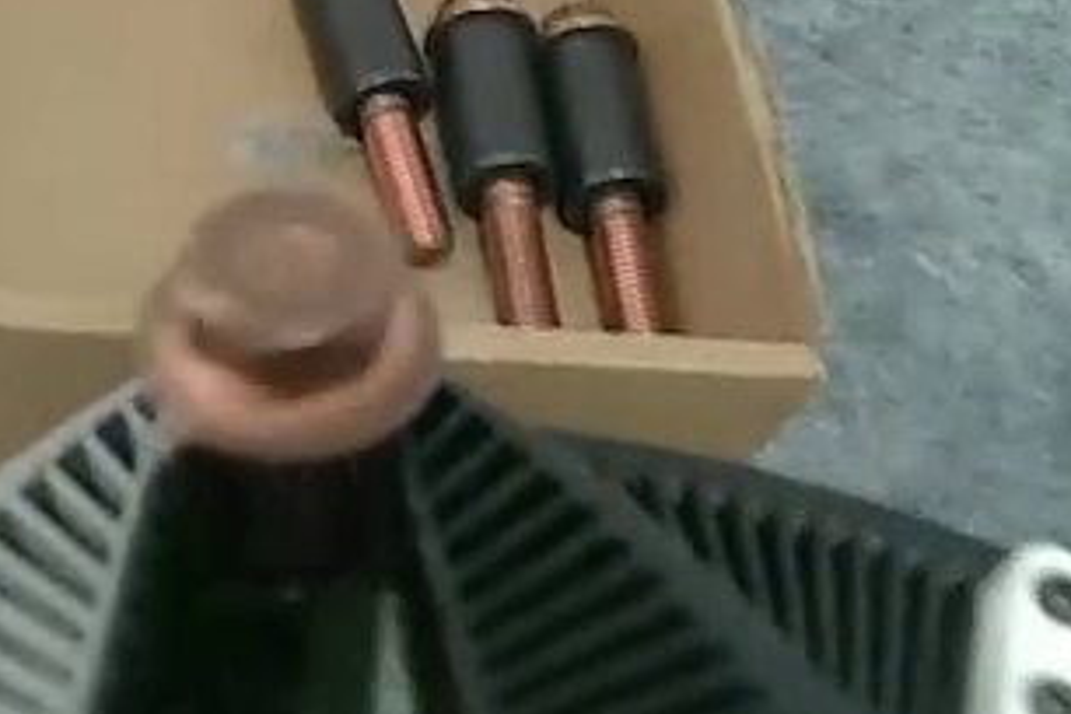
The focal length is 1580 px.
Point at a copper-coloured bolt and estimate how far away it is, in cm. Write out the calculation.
Pixel: (369, 71)
Edges: (323, 100), (423, 68)
Apparent size = √((423 - 323)² + (100 - 68)²) = 105 px
Physical size ≈ 2.0 cm
Depth = focal length · physical size / apparent size = 1580 · 2.0 / 105 = 30.1 cm
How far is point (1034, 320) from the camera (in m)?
0.313
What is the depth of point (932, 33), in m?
0.363
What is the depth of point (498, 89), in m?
0.297
